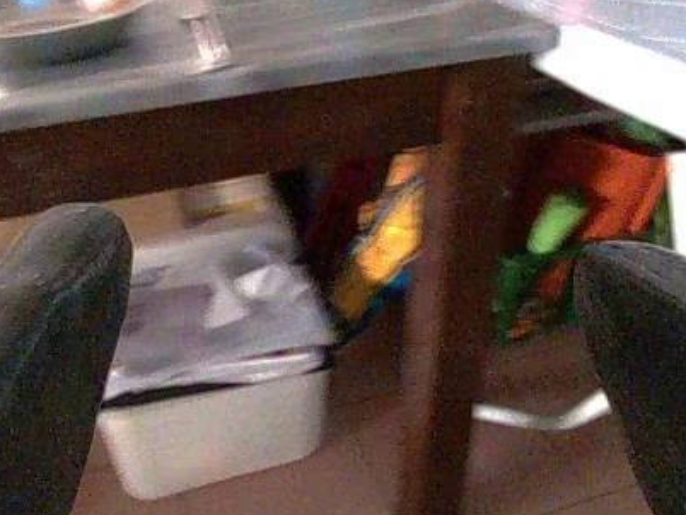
The depth gap between the spot at pixel (294, 94) and the farther spot at pixel (538, 0) is 9.7 centimeters.
Going straight from the spot at pixel (459, 278) to the spot at pixel (538, 0) covers 25.8 centimeters.
The actual distance between the spot at pixel (294, 94) and the spot at pixel (125, 423) is close to 58.8 centimeters.
In this image, the depth of the spot at pixel (181, 370) is roughly 87.3 centimeters.
Given the spot at pixel (459, 278) and the spot at pixel (209, 358), the farther one from the lens is the spot at pixel (209, 358).
The estimated depth of the spot at pixel (125, 423) from the camera is 90.0 centimeters.
The spot at pixel (345, 493) and the spot at pixel (209, 358) sit about 30.4 centimeters from each other.
The camera sees the spot at pixel (345, 493) at a depth of 102.1 centimeters.
